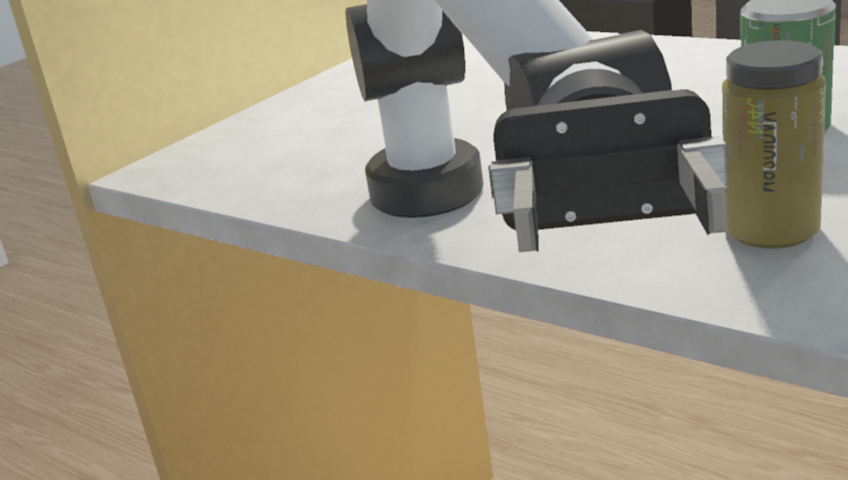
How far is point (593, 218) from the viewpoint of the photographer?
46.9 cm

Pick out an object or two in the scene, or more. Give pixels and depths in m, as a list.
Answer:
- jar [774,142]: 0.673 m

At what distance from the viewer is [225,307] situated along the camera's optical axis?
1.19 metres

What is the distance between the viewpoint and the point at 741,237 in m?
0.72

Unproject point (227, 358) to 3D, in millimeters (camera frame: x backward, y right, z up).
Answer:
(-1205, -229, -138)

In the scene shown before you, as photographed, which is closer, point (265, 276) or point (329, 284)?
point (265, 276)

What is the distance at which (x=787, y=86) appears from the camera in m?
0.66

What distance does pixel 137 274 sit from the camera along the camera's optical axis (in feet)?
3.55

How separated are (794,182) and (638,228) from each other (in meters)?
0.12

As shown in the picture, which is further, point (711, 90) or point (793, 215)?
point (711, 90)

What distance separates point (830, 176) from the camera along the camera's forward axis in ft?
2.63

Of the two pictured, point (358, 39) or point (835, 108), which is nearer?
point (358, 39)

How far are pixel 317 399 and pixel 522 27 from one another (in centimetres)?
83.3

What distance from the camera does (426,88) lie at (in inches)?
31.95

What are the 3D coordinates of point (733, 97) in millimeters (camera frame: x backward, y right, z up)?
(-678, 203, 93)

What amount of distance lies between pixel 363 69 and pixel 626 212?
366 millimetres

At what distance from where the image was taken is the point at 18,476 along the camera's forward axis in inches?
76.16

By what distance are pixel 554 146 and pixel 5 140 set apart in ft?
12.30
